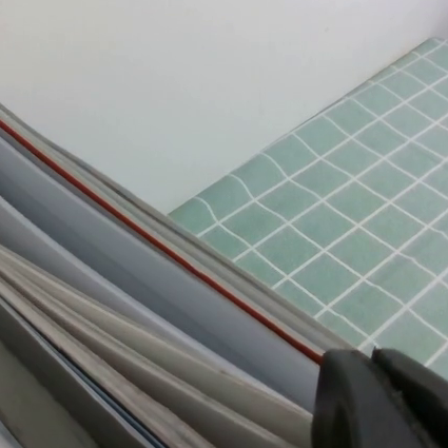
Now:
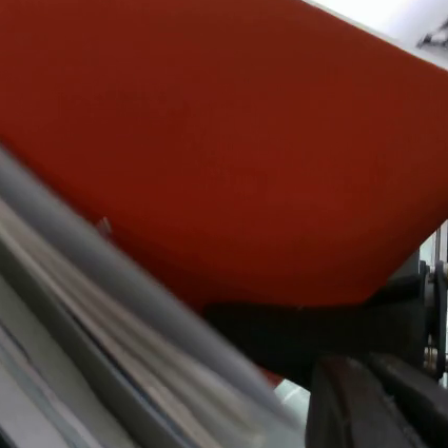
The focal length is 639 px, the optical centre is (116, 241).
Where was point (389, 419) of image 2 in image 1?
on the gripper
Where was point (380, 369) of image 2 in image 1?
on the gripper
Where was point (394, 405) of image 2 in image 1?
on the gripper
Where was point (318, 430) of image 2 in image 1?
on the gripper
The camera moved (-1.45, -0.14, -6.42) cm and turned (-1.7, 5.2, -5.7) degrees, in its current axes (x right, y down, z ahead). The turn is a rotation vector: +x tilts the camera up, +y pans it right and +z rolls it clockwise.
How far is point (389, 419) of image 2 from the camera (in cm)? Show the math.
Match in image 1: it moves with the camera, so can't triangulate
Estimated depth: about 9.0 cm
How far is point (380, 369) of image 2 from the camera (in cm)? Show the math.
Match in image 1: it moves with the camera, so can't triangulate
Estimated depth: about 10.5 cm
